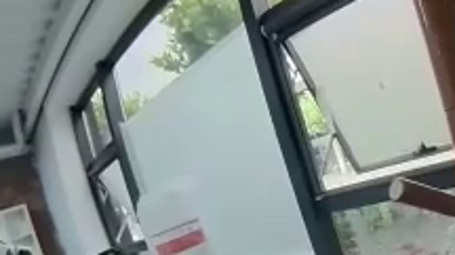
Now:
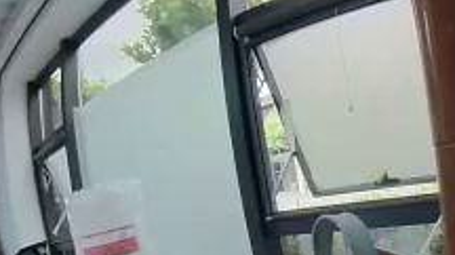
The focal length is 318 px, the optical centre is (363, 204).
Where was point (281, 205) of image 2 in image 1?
[327, 185]
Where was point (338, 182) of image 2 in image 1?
[378, 157]
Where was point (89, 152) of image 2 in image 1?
[140, 162]
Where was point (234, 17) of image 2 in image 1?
[260, 16]
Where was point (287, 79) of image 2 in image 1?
[318, 66]
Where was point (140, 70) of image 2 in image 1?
[174, 81]
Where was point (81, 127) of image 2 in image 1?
[129, 140]
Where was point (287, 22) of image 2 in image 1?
[310, 13]
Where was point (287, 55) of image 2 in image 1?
[314, 45]
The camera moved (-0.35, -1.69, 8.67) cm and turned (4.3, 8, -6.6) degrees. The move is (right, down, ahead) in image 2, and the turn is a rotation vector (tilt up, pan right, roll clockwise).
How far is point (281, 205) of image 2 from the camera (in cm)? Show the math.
In image 1: (327, 185)
Lens distortion: small
With the camera's turn undone = (327, 185) rotated by (-4.3, -8, 6.6) degrees = (282, 202)
Disparity in y = 202 - 205 = -3 px, too small to triangulate
Estimated depth ≈ 144.4 cm
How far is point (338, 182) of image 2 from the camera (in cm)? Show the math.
In image 1: (378, 157)
Lens distortion: small
With the camera's turn undone = (378, 157) rotated by (-4.3, -8, 6.6) degrees = (338, 181)
Disparity in y = 181 - 182 = -1 px, too small to triangulate
Estimated depth ≈ 152.0 cm
